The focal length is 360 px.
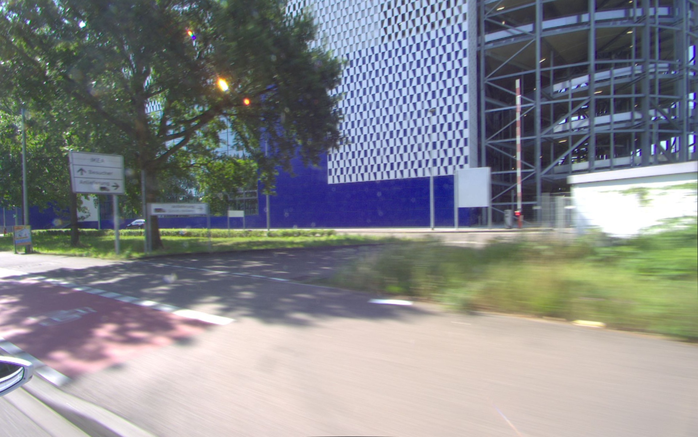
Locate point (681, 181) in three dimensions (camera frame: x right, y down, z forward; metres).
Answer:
(8.63, -1.08, 9.29)

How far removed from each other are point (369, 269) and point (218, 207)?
17797 mm

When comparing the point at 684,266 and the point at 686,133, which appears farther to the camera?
the point at 686,133

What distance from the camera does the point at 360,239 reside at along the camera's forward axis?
18960 millimetres

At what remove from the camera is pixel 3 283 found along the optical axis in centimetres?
878

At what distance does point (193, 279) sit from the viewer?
26.9 ft

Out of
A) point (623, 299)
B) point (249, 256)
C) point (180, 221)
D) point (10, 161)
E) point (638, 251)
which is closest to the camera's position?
point (623, 299)

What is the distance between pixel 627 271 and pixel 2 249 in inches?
1022

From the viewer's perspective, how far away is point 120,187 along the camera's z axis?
528 inches

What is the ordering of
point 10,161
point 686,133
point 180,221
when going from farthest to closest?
point 180,221, point 686,133, point 10,161

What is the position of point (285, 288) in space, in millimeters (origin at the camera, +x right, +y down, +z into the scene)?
(-1231, 1172, 6895)

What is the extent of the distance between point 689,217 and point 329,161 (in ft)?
108

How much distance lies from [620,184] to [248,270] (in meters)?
10.9

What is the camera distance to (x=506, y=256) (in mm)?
7540

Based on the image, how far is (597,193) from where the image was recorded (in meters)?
10.9

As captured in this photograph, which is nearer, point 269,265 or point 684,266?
point 684,266

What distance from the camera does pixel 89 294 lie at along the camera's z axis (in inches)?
282

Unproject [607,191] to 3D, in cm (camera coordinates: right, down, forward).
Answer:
(736, -92, 1018)

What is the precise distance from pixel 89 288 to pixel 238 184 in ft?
49.9

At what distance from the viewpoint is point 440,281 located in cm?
561

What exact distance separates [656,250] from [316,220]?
34662 millimetres

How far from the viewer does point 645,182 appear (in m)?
9.92

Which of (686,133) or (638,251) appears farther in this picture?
(686,133)
